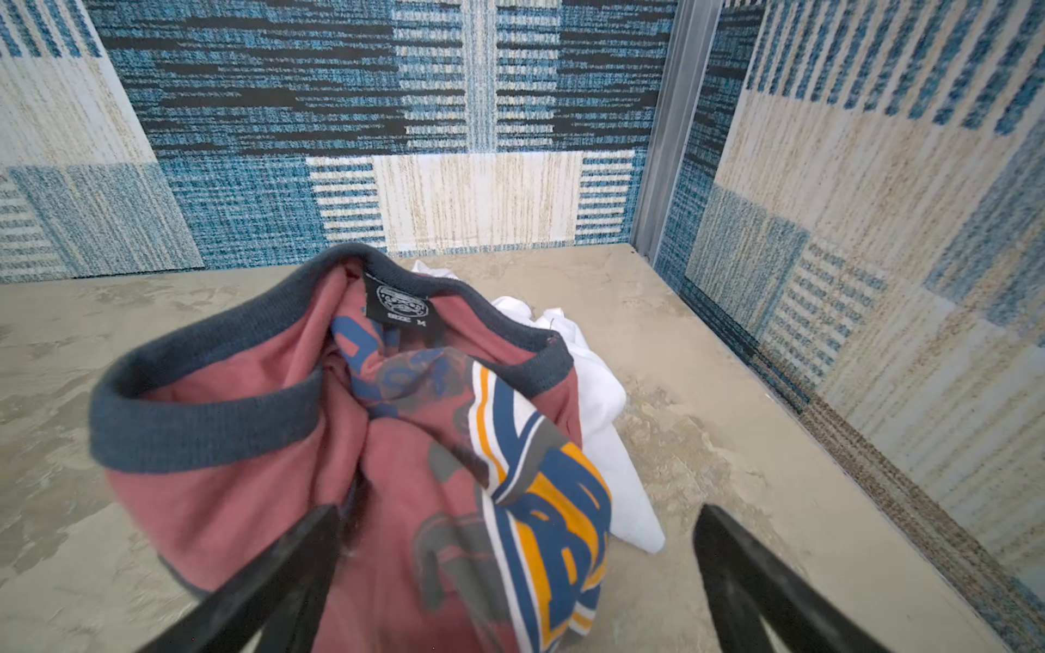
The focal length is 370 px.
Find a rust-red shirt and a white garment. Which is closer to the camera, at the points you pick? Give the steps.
Rust-red shirt: at (243, 497), depth ≈ 10.0 cm
White garment: at (599, 407), depth ≈ 22.1 cm
Comparison: 10.0 < 22.1
Answer: rust-red shirt
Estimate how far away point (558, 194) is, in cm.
48.6
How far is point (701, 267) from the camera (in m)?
0.443
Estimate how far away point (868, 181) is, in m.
0.262
